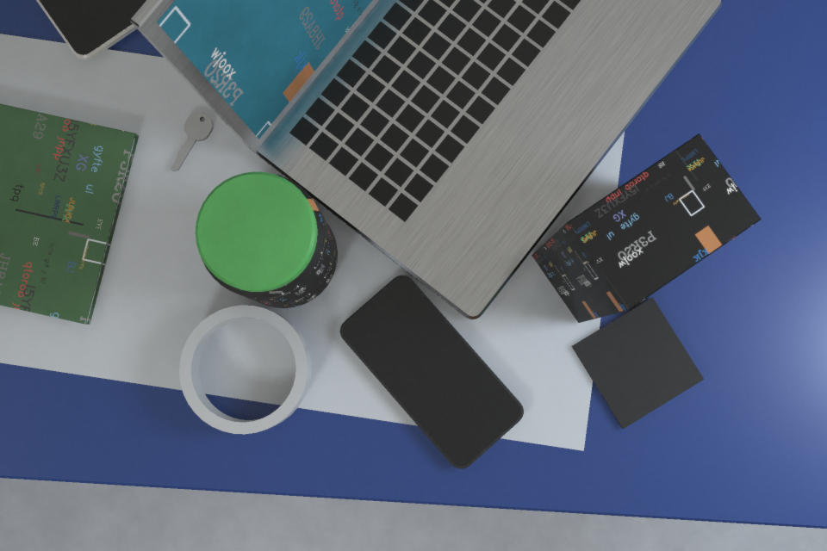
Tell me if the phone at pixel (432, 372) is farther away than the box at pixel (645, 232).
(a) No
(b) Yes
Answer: b
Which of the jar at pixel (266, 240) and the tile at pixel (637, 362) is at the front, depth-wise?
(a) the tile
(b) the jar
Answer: b
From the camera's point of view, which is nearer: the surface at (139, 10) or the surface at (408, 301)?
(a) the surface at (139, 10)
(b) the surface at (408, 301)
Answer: a
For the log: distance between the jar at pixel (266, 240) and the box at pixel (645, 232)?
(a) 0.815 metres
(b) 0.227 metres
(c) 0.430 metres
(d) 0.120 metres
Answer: b
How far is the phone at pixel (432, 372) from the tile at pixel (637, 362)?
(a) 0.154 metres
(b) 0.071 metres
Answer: a
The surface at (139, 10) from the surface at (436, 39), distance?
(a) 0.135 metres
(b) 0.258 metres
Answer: b
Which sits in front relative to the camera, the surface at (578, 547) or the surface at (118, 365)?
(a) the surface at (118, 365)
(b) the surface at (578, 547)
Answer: a
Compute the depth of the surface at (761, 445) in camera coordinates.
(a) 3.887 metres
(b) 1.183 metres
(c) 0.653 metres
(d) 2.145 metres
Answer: c
